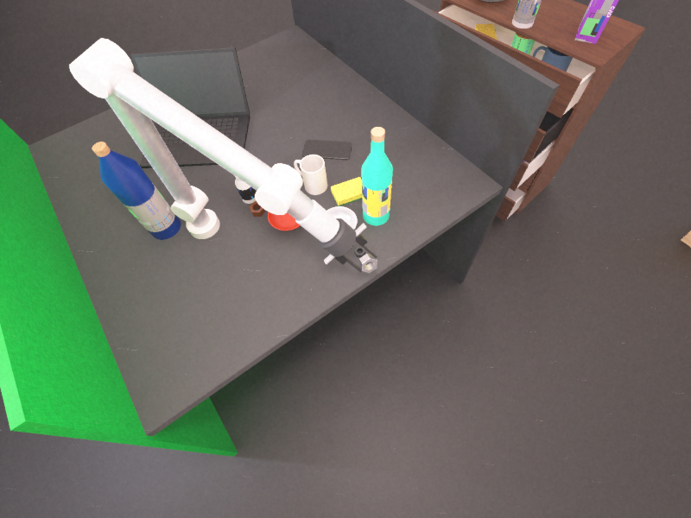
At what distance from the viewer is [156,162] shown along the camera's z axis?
82.2 cm

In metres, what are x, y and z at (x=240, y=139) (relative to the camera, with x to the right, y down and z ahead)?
(-0.346, -0.395, 1.239)

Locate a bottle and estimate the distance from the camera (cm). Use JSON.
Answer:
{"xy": [245, 191], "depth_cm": 107.1}

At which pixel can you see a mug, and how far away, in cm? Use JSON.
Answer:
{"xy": [313, 179], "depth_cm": 106.0}

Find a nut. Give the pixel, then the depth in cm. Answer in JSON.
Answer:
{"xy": [369, 267], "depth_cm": 90.1}

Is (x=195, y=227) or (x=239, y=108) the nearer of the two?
(x=195, y=227)

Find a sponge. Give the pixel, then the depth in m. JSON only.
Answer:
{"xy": [347, 192], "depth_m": 1.085}

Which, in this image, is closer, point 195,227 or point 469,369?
point 195,227

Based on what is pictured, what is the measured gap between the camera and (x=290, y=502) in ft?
4.21

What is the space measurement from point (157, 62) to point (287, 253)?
2.524 feet

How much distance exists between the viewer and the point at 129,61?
66.3 centimetres

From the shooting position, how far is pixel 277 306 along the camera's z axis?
950 mm

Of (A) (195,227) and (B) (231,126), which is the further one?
(B) (231,126)

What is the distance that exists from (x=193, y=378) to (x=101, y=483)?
34.61 inches

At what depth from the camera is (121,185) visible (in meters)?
0.87

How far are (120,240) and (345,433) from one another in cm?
99.7

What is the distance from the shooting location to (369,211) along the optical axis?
1.00 meters

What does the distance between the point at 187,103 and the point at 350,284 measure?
2.844 feet

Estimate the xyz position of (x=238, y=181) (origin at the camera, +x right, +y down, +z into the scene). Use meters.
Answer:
(-0.297, -0.216, 1.048)

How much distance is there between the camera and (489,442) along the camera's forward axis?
1.34 meters

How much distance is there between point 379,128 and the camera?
81.7cm
